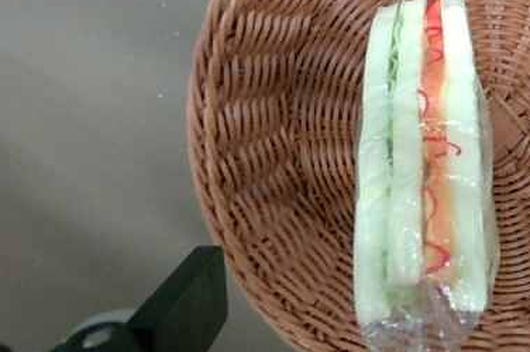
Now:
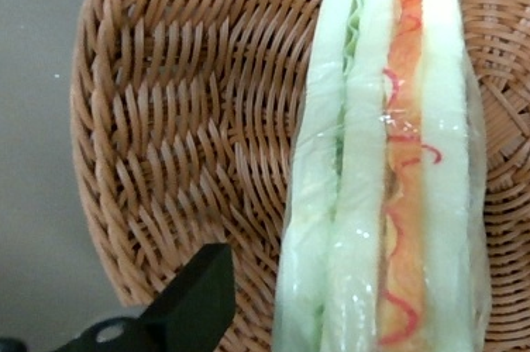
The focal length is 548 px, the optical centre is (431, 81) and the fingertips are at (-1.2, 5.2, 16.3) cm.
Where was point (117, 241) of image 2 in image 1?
[223, 218]
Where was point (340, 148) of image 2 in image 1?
[391, 147]
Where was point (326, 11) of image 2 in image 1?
[373, 46]
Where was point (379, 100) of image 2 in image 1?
[416, 112]
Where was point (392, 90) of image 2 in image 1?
[425, 105]
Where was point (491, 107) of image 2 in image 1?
[497, 112]
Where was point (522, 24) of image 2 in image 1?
[519, 49]
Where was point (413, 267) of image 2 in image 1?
[445, 223]
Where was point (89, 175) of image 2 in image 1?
[200, 169]
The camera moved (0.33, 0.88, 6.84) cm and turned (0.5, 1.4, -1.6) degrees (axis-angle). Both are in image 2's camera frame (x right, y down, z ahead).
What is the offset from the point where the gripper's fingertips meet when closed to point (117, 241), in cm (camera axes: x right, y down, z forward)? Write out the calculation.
Match in image 1: (223, 218)
Lens distortion: small
Without the rotation = (223, 218) rotated by (-0.5, -1.4, 1.6) degrees = (203, 218)
Parallax in x = 203 - 117 = 86 px
Pixels from centre = 203 - 431 = -228 px
Depth = (focal length × move right - pixels from centre × move ahead) / parallax = (548 × 0.33 - (-228) × 6.84) / 86 = (180.84 - (-1559.52)) / 86 = 1740.36 / 86 = 20.2 cm
Right of the camera = (x - centre x) × depth / focal length = (117 - 431) × 20.2 / 548 = -11.6 cm
Down from the camera = (y - centre y) × depth / focal length = (241 - 81) × 20.2 / 548 = 5.9 cm
Offset = (right, down, depth) - fingertips = (-11.6, 5.9, 20.2) - (-1.2, 5.2, 16.3) = (-10.4, 0.7, 3.9) cm
Between the fingers? no
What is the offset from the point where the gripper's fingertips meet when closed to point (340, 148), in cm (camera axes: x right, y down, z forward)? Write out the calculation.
Match in image 1: (391, 147)
Lens distortion: small
Without the rotation = (391, 147) rotated by (-0.5, -1.4, 1.6) degrees = (376, 151)
Parallax in x = 376 - 340 = 36 px
Pixels from centre = 376 - 431 = -55 px
Depth = (focal length × move right - pixels from centre × move ahead) / parallax = (548 × 0.33 - (-55) × 6.84) / 36 = (180.84 - (-376.2)) / 36 = 557.04 / 36 = 15.5 cm
Right of the camera = (x - centre x) × depth / focal length = (340 - 431) × 15.5 / 548 = -2.6 cm
Down from the camera = (y - centre y) × depth / focal length = (148 - 81) × 15.5 / 548 = 1.9 cm
Offset = (right, down, depth) - fingertips = (-2.6, 1.9, 15.5) - (-1.2, 5.2, 16.3) = (-1.4, -3.3, -0.8) cm
Between the fingers? no
